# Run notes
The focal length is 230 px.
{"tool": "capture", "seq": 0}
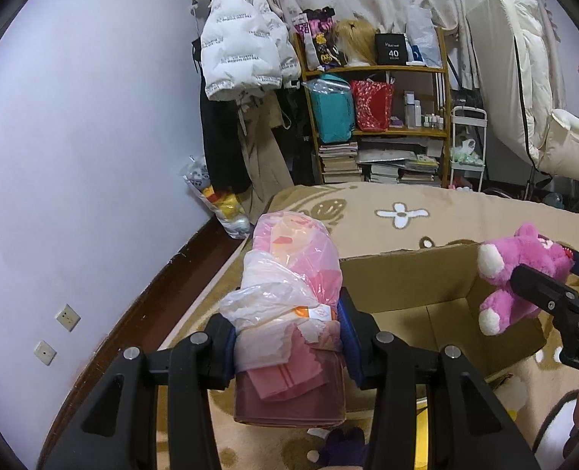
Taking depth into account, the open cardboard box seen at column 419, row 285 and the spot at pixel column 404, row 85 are 118.3 centimeters apart.
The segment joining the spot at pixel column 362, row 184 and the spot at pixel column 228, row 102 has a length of 68.9 centimeters.
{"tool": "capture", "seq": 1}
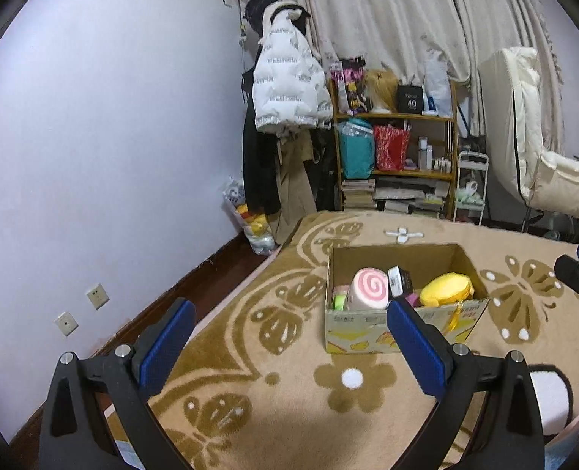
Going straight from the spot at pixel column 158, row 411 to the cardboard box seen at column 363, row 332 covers 33.5 centimeters.
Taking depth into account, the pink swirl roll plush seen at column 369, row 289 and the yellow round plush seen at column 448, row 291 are 12.1 centimeters apart.
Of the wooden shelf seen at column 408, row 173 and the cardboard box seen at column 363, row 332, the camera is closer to the cardboard box.
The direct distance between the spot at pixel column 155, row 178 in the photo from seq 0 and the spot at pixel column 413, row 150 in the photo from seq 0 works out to 127.8 centimeters.
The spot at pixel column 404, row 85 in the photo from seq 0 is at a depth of 93.9 centimeters.
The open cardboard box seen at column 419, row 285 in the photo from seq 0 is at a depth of 24.4 centimeters.
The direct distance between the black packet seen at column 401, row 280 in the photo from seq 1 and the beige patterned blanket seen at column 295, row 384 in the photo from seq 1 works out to 22.6 centimeters.
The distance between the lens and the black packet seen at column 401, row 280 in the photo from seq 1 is 33.7 centimeters.
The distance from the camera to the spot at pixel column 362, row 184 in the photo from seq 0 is 59.2 centimeters.
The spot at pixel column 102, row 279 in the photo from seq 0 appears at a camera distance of 72.7 centimeters.
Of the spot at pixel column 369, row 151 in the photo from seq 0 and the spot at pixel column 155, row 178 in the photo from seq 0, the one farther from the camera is the spot at pixel column 369, row 151 in the photo from seq 0.
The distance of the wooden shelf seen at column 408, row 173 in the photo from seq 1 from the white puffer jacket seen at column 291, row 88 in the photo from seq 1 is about 75.9 centimeters.
